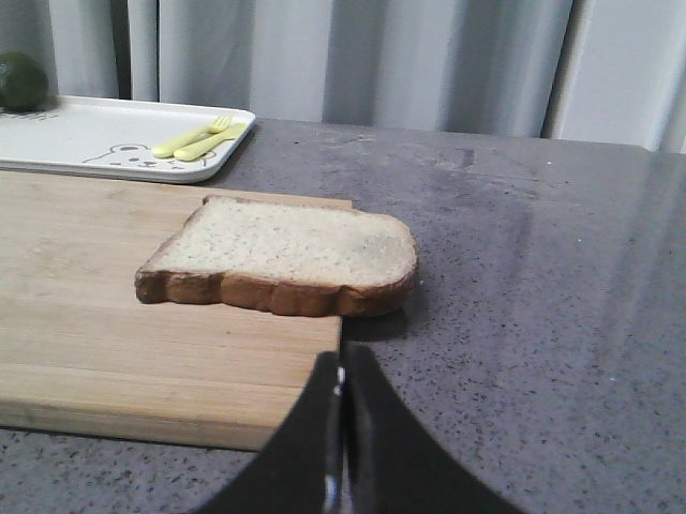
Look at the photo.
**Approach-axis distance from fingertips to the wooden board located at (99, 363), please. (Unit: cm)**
That'd be 9.1 cm.

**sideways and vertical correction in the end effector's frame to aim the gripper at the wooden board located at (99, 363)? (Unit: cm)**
Shift 10.3 cm left and 5.3 cm down.

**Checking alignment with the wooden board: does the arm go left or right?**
For the wooden board, it's left.

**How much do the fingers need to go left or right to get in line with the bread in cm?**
It comes to 5.2 cm left.

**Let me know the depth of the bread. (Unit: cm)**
Approximately 28.2 cm.

